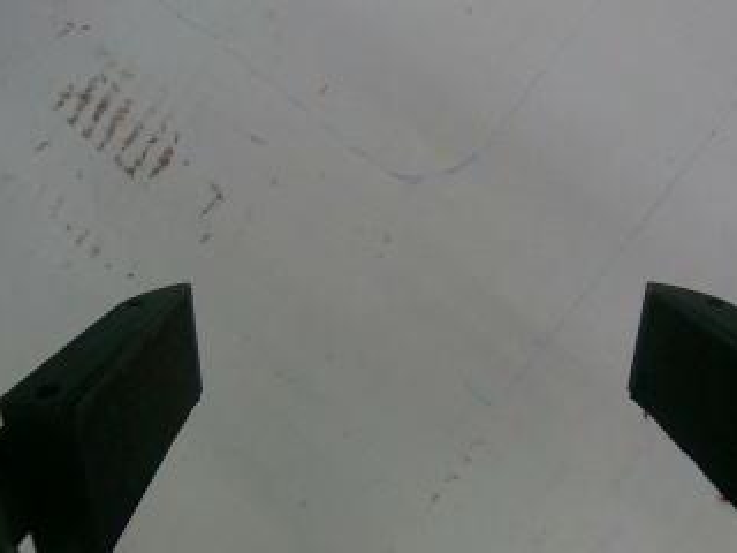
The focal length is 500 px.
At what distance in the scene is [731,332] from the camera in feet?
0.241

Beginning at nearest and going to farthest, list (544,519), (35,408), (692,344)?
1. (35,408)
2. (692,344)
3. (544,519)

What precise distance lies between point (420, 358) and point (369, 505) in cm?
6.7

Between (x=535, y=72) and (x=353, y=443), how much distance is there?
0.182 metres

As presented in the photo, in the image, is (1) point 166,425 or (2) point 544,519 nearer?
(1) point 166,425

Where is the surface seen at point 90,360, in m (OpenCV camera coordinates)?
(-0.039, 0.012, 0.069)

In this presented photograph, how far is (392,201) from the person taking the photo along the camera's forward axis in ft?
0.739

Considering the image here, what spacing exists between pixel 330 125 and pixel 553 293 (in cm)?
12.5

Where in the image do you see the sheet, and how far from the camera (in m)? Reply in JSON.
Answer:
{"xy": [401, 231], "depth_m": 0.223}

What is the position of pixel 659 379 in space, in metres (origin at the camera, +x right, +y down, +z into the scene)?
(0.052, 0.018, 0.088)

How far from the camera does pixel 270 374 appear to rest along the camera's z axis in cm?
22.6

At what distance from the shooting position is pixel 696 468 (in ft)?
0.648

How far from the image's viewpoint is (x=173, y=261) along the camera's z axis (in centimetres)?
23.8

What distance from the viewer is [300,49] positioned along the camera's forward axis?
238mm

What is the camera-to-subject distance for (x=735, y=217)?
0.204 m

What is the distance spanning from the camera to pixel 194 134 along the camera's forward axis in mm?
242

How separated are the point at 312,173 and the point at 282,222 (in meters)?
0.026

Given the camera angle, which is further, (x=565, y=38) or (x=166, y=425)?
(x=565, y=38)
